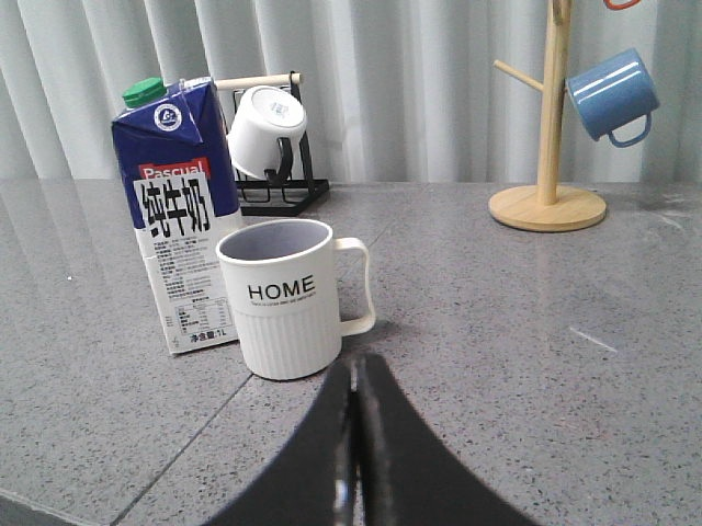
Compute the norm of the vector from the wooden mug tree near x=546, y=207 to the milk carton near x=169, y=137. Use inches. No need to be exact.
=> That's roughly 17 in.
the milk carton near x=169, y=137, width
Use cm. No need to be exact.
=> I'd put it at 8 cm.
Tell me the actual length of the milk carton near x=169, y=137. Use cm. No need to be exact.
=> Looks like 21 cm.
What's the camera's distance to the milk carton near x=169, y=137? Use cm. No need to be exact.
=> I'd say 38 cm.
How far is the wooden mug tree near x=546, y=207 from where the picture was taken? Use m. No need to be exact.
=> 0.62 m.
